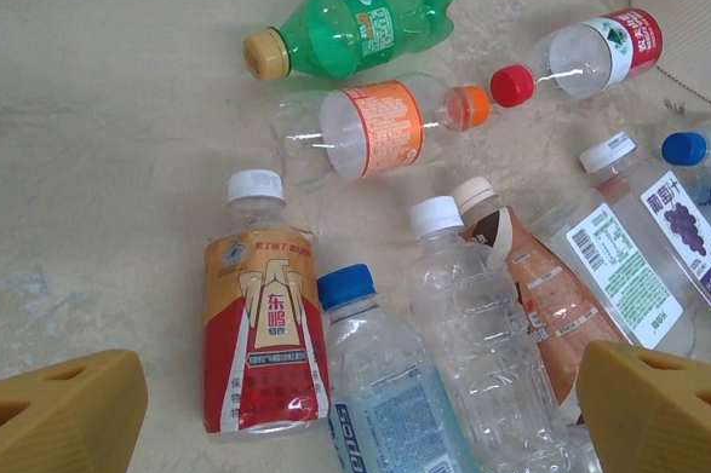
jaws right of the tan cap at (264, 47)?
Options: No | Yes
Answer: Yes
which object is closer to the fingertips, the brownish-orange bottle at (566, 316) or the white cap at (614, 148)? just the name please.
Options: the white cap | the brownish-orange bottle
Answer: the brownish-orange bottle
Does the orange label at (388, 108) appear to the left of the jaws?
Options: No | Yes
Answer: No
Which horizontal direction does the brownish-orange bottle at (566, 316) take toward the green bottle at (353, 26) in this image, right or left?
Options: right | left
Answer: left
To get the orange label at (388, 108) to the green bottle at (353, 26), which way does it have to go in the frame: down or up?
Options: up | down
Answer: up
The gripper should steer clear of the tan cap at (264, 47). Does that mean moving down or up in the image?
Options: up | down
Answer: down
